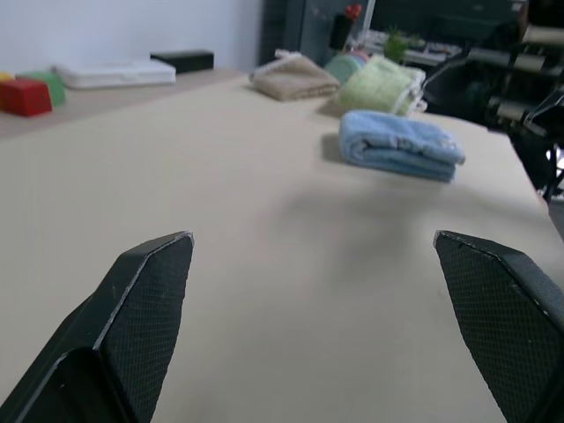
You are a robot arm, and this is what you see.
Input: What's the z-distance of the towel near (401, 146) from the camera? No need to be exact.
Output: 0.43 metres
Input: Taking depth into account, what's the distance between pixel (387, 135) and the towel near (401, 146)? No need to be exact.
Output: 0.02 metres
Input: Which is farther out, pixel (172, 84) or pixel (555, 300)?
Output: Pixel (172, 84)
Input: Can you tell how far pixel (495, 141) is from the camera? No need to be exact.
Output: 0.64 metres
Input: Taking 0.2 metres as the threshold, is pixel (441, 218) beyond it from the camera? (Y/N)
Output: Y
